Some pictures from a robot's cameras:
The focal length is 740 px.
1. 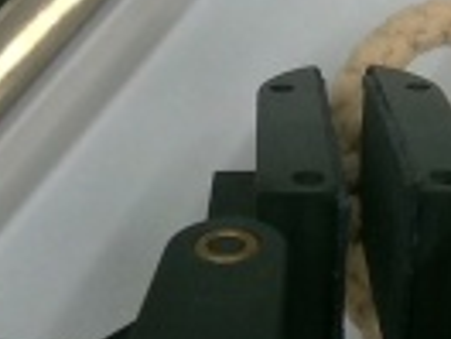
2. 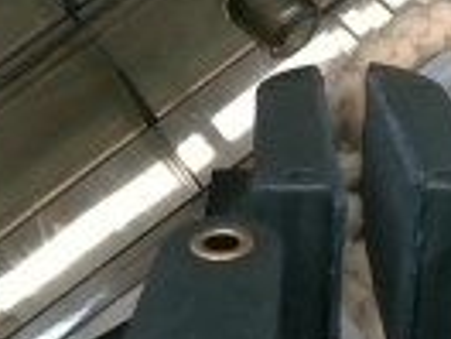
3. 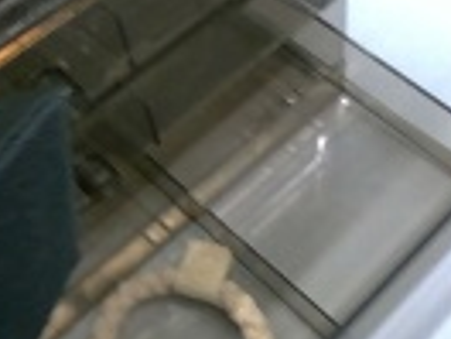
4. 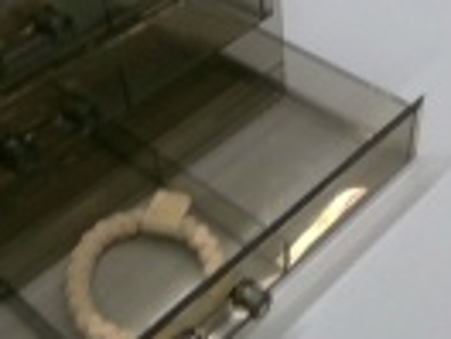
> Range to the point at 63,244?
~27.4 cm.
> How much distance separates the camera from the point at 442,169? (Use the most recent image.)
~29.0 cm.
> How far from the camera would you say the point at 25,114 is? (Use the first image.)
~15.3 cm.
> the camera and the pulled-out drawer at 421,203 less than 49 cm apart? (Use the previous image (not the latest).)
Yes.
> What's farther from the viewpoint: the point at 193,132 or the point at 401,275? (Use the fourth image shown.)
The point at 193,132.
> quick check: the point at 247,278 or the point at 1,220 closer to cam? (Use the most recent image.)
The point at 247,278.
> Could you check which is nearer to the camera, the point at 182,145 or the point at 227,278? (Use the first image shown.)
The point at 227,278.
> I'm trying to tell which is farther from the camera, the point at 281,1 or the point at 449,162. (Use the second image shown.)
The point at 281,1.
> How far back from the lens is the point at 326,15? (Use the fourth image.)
~38.3 cm.
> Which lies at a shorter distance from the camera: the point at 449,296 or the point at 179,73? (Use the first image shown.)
The point at 449,296.
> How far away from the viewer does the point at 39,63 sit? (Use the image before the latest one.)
~16.8 cm.
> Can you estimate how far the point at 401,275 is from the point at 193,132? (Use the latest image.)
~11.0 cm.
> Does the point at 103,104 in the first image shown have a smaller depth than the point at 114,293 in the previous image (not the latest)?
Yes.
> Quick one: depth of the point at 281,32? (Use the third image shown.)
~23.4 cm.
